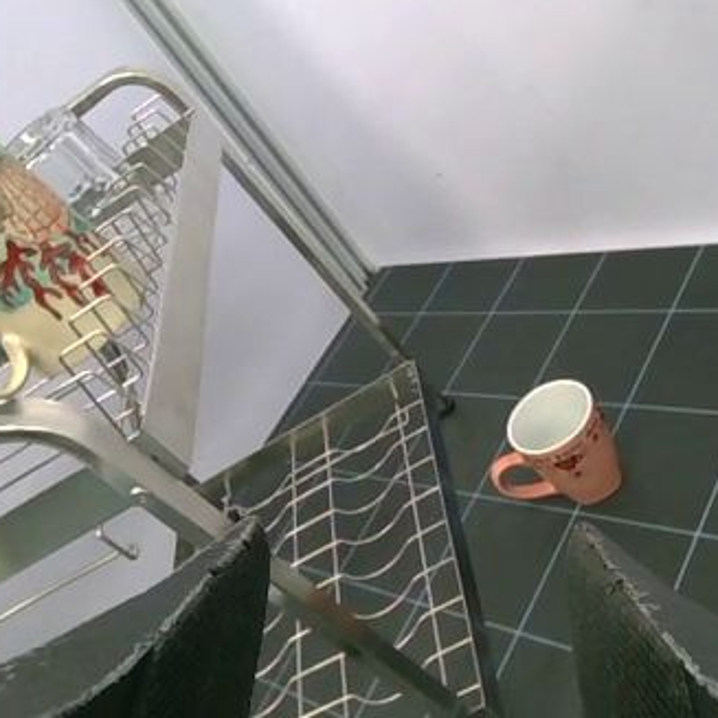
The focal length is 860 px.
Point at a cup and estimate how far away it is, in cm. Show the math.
Location: (556, 431)
Edge pixels: (554, 492), (564, 380)
Apparent size = sqrt((564 - 554)**2 + (492 - 380)**2) = 112 px
Physical size ~ 8.6 cm
Distance from the camera = focal length * physical size / apparent size = 860 * 8.6 / 112 = 66.0 cm
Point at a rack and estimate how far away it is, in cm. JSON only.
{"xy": [84, 497], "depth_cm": 36.0}
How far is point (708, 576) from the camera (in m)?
0.59
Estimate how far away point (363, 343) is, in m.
1.01
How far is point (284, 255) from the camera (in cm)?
101.0
